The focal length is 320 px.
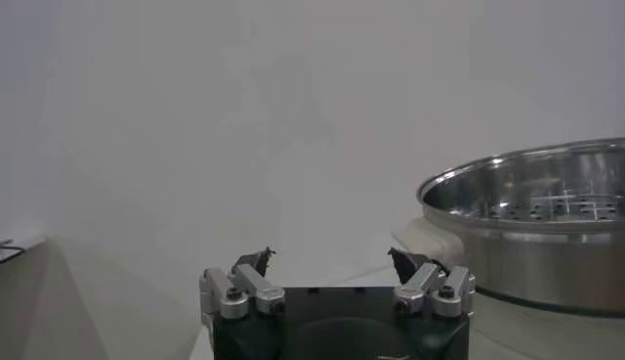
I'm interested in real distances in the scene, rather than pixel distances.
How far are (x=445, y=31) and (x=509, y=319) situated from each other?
1.762 ft

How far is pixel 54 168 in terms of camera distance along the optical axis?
1.858 feet

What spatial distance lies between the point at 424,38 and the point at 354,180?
304 mm

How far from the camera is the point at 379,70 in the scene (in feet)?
2.03

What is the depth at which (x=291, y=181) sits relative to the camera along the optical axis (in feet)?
2.10

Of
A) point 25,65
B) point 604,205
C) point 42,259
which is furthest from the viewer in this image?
point 42,259

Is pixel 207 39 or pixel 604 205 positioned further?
pixel 207 39

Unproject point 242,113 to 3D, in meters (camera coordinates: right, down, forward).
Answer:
(-0.133, -0.125, 0.600)

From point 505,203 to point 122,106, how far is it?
63.6 cm

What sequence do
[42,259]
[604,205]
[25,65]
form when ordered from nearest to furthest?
[604,205]
[25,65]
[42,259]

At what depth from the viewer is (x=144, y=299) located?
25.26 inches

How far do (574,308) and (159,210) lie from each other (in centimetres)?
61.8

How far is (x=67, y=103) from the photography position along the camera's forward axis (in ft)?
1.80

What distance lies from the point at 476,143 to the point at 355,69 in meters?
0.30

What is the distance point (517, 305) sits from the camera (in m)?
0.27

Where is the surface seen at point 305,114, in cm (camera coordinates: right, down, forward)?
(-1.7, -12.7, 61.7)

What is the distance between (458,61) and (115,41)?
0.63 meters

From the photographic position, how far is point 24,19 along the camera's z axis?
20.19 inches

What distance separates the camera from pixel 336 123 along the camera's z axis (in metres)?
0.63

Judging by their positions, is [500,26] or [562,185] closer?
[562,185]

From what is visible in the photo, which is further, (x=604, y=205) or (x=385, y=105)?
(x=385, y=105)

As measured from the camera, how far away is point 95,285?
62.1cm

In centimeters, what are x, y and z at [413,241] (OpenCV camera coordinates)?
(10.2, 6.1, 33.0)
